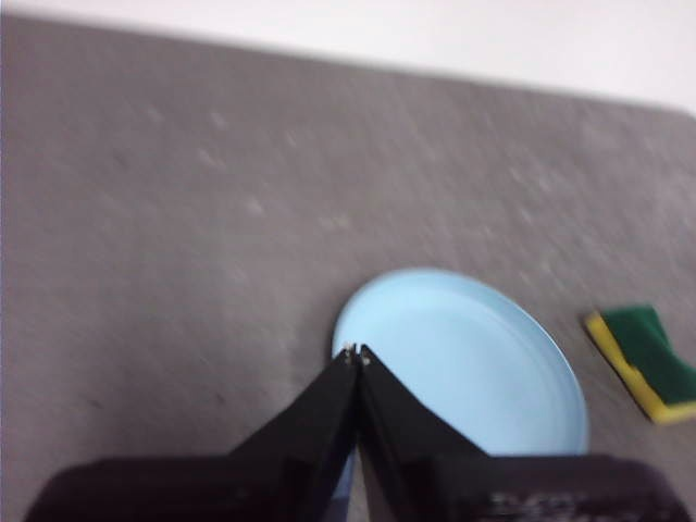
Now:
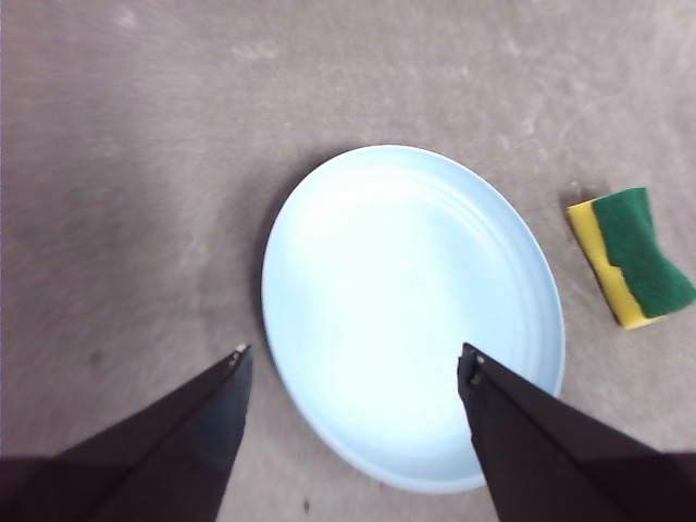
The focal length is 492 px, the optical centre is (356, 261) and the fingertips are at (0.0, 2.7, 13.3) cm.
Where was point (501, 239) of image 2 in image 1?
[528, 345]
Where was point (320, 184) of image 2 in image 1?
[372, 294]
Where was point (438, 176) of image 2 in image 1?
[468, 294]
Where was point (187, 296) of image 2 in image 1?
[282, 367]
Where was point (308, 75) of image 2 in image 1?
[368, 235]
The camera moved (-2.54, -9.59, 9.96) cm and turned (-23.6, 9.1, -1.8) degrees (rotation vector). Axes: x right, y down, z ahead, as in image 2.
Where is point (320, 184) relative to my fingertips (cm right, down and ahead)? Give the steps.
Same point in image 1: (372, 294)
Lens distortion: small
With the camera's turn undone = (372, 294) rotated by (23.6, -9.1, 1.8) degrees = (293, 82)
Disparity in y = 82 - 184 = -102 px
Pixels from centre = 82 - 261 = -179 px
Depth = (focal length · move down - pixels from centre · move ahead) / disparity = (492 · (-9.59) - (-179) · 9.96) / (-102) = (-4718.28 - (-1782.84)) / (-102) = -2935.44 / (-102) = 28.8 cm
Right of the camera = (x - centre x) · depth / focal length = (320 - 356) · 28.8 / 492 = -2.1 cm
Down from the camera = (y - centre y) · depth / focal length = (184 - 261) · 28.8 / 492 = -4.5 cm
Offset = (right, down, depth) - fingertips = (-2.1, -4.5, 28.8) - (0.0, 2.7, 13.3) = (-2.1, -7.2, 15.5) cm
Between the fingers? no
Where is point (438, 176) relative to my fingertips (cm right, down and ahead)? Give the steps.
Same point in image 1: (468, 294)
Lens distortion: small
With the camera's turn undone = (468, 294) rotated by (23.6, -9.1, 1.8) degrees = (393, 88)
Disparity in y = 88 - 176 = -88 px
Pixels from centre = 88 - 261 = -173 px
Depth = (focal length · move down - pixels from centre · move ahead) / disparity = (492 · (-9.59) - (-173) · 9.96) / (-88) = (-4718.28 - (-1723.08)) / (-88) = -2995.2 / (-88) = 34.0 cm
Right of the camera = (x - centre x) · depth / focal length = (438 - 356) · 34.0 / 492 = 5.7 cm
Down from the camera = (y - centre y) · depth / focal length = (176 - 261) · 34.0 / 492 = -5.9 cm
Offset = (right, down, depth) - fingertips = (5.7, -5.9, 34.0) - (0.0, 2.7, 13.3) = (5.7, -8.6, 20.7) cm
Between the fingers? no
